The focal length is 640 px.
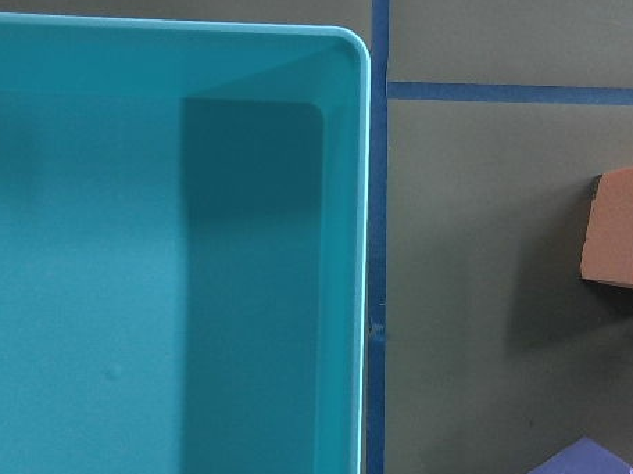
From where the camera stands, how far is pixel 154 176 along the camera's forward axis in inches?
14.09

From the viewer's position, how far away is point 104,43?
275 millimetres

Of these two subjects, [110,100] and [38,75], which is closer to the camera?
[38,75]

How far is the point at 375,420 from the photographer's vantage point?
0.369 m

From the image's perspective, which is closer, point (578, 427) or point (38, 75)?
point (38, 75)

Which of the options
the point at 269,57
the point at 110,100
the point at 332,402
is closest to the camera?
the point at 269,57

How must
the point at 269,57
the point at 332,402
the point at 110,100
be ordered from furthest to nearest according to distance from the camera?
the point at 110,100 → the point at 332,402 → the point at 269,57

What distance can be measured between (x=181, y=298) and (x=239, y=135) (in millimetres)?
97

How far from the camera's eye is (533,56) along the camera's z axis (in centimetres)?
37.1

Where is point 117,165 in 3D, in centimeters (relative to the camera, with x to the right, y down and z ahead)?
(-11.0, -4.0, 35.7)

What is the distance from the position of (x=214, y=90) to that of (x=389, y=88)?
0.100 metres

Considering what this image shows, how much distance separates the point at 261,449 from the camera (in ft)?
1.193

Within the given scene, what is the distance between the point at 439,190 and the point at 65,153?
0.210 meters

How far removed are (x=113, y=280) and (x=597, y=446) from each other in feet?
0.928

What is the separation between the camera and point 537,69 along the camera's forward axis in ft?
1.217

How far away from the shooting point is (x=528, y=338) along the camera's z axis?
1.222 ft

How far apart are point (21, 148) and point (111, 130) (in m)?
0.050

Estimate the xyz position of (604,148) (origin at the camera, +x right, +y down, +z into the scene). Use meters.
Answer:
(0.168, -0.052, 0.374)

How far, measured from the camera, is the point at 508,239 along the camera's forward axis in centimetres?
37.1

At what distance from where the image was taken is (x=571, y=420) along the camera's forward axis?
0.374 meters

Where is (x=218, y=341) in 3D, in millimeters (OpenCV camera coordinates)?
(-55, 58, 361)

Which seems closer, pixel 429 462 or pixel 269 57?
pixel 269 57

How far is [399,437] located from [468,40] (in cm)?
23.1
